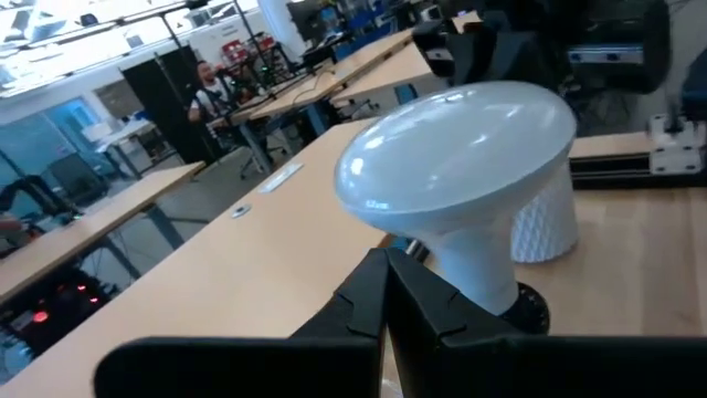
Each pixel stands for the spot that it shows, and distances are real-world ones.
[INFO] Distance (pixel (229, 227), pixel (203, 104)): 288 cm.
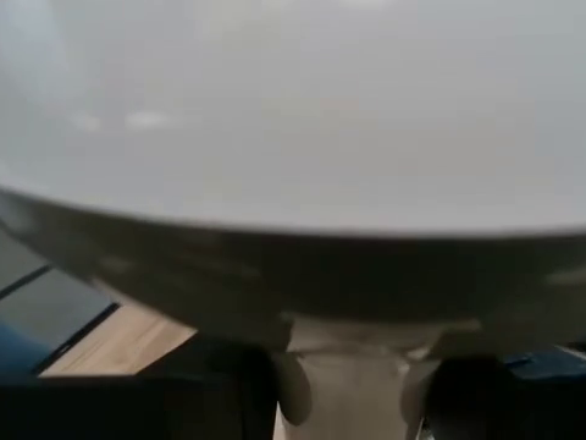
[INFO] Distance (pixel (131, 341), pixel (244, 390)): 59 cm.
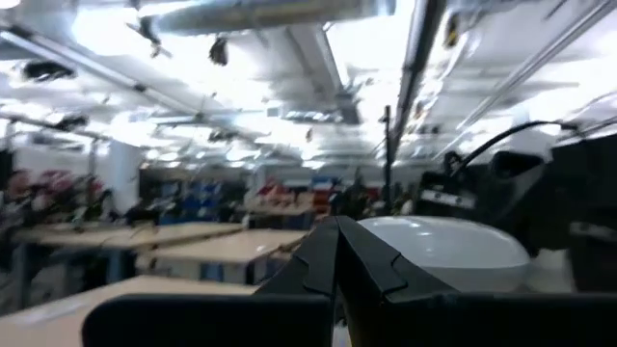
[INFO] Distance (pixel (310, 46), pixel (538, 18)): 221 cm.
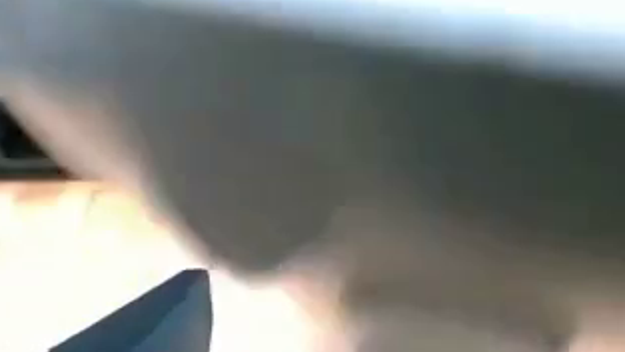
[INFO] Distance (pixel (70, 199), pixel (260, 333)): 22 cm.
